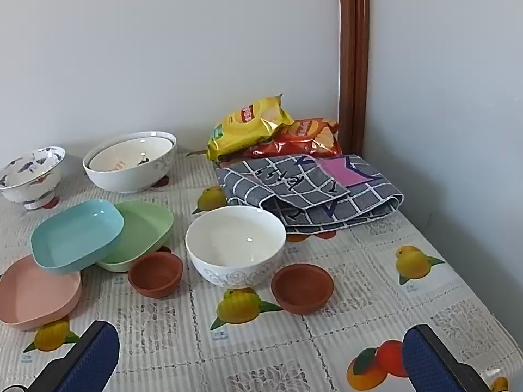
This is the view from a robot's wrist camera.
open gripper how much for the white bowl near (234, 245)? Answer: That'd be about 4.6 inches.
Distance of the green plate near (146, 230) from the lens? Answer: Approximately 20.2 inches.
